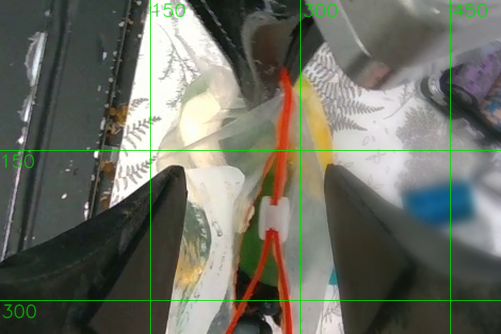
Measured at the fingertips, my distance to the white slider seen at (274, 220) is 0.03 m.
